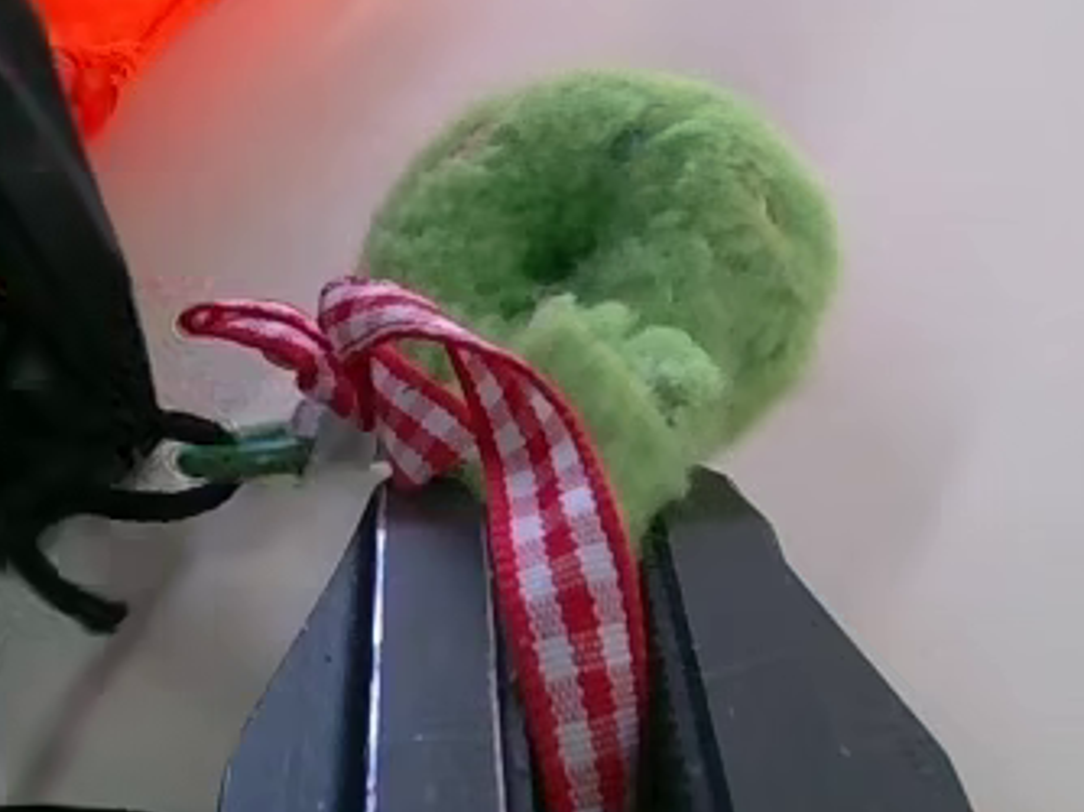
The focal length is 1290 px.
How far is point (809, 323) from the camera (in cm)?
9.8
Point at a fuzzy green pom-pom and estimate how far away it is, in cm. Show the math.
Position in the image: (637, 241)
Edges: (475, 106), (773, 401)
Size in pixels = √((773 − 475)² + (401 − 106)²) = 419 px
Real size ≈ 3.3 cm
Depth = focal length × real size / size in pixels = 1290 × 3.3 / 419 = 10.2 cm
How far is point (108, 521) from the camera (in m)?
0.124
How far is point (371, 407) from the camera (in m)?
0.085
